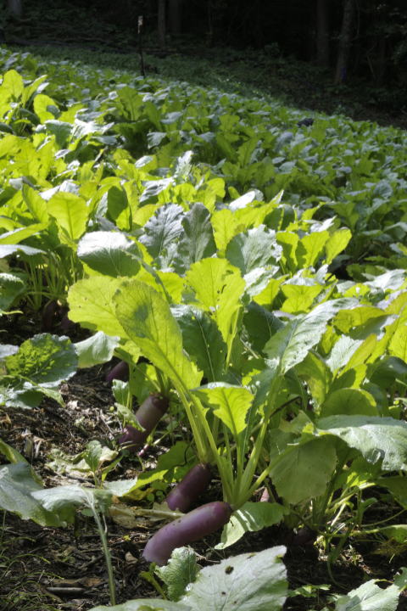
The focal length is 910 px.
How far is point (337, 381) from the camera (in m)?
1.347
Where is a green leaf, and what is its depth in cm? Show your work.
Location: (154, 331)
Opposite edges: (122, 283), (192, 387)
Span in pixels = √((192 - 122)² + (387 - 283)²) = 125 px
True span ≈ 16.9 cm
Depth = focal length × true span / span in pixels = 910 × 16.9 / 125 = 123.0 cm
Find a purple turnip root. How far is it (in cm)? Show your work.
Location: (186, 530)
Opposite edges: (142, 557), (229, 505)
Span in pixels = √((229 - 142)² + (557 - 505)²) = 101 px
True span ≈ 13.9 cm
Depth = focal length × true span / span in pixels = 910 × 13.9 / 101 = 125.2 cm
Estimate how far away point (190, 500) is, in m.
1.346
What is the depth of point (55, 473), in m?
1.417
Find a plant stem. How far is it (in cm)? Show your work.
Location: (106, 554)
Opposite edges: (92, 503), (115, 603)
Span in pixels = √((115 - 92)² + (603 - 503)²) = 103 px
True span ≈ 12.3 cm
Depth = focal length × true span / span in pixels = 910 × 12.3 / 103 = 108.7 cm
